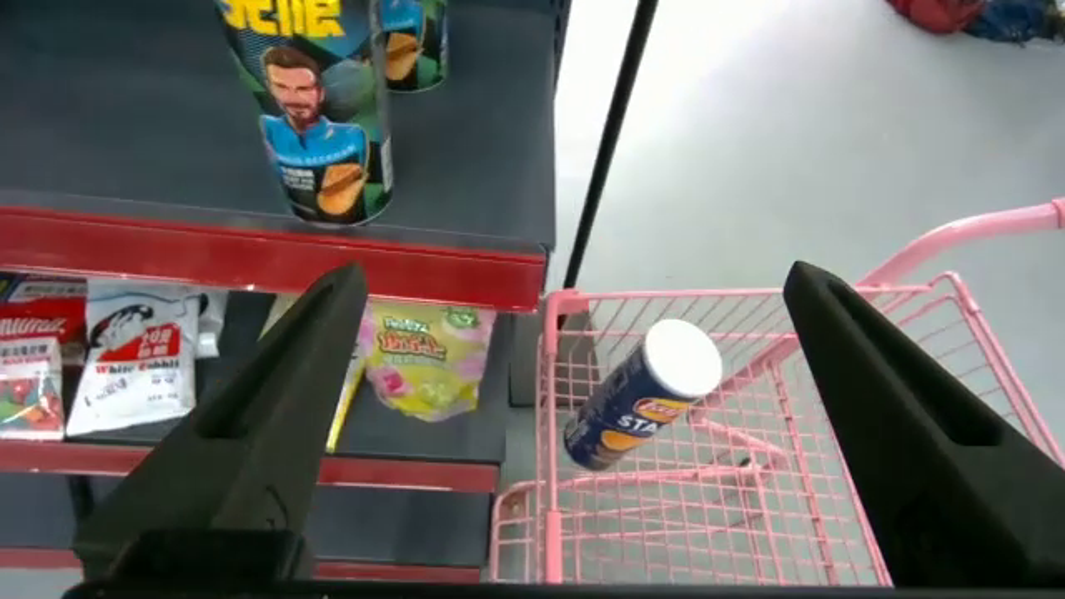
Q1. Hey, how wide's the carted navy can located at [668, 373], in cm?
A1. approx. 6.6cm

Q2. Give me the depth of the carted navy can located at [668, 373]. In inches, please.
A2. approx. 16.8in

